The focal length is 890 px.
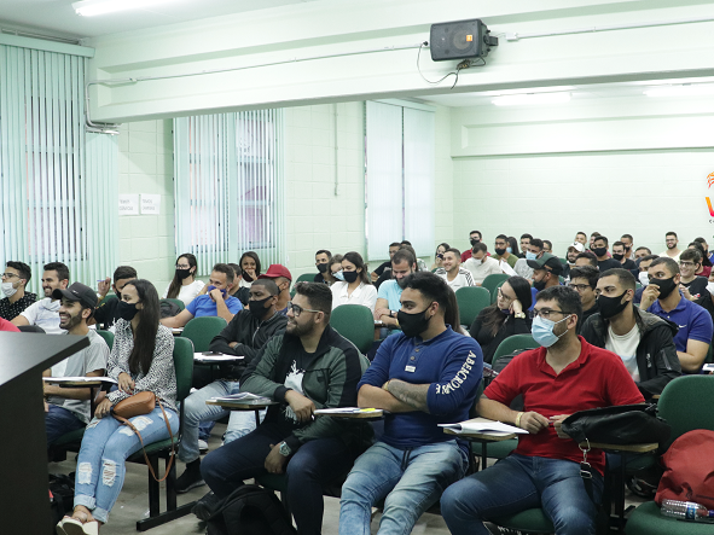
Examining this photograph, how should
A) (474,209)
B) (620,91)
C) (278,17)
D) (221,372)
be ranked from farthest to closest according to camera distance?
(474,209) > (620,91) > (278,17) > (221,372)

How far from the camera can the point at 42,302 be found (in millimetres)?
6686

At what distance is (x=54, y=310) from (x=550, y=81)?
4.23 metres

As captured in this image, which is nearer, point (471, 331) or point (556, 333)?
point (556, 333)

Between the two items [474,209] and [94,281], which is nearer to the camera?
[94,281]

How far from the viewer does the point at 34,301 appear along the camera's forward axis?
24.1ft

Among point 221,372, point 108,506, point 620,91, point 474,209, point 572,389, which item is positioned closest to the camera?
point 572,389

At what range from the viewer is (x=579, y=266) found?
5178 mm

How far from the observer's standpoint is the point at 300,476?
380cm

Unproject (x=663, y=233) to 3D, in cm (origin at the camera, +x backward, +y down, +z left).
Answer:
(-1540, -58, -531)

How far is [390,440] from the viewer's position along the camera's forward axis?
12.9 ft

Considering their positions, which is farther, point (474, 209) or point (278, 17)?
point (474, 209)

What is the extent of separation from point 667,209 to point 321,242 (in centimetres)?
635

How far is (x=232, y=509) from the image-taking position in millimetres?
3931

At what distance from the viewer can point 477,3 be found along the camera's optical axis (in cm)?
734

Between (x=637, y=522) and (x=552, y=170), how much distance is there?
13.5m

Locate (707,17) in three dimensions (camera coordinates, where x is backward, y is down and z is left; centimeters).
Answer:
(-649, -180, -253)

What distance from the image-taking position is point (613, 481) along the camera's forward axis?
3.63 meters

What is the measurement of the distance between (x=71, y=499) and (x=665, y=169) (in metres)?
13.0

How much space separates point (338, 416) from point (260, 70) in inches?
219

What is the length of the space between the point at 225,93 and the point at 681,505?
6476mm

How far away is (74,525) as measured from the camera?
420 centimetres

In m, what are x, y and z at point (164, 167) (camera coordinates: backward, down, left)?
(-10.39, -1.17, 2.24)
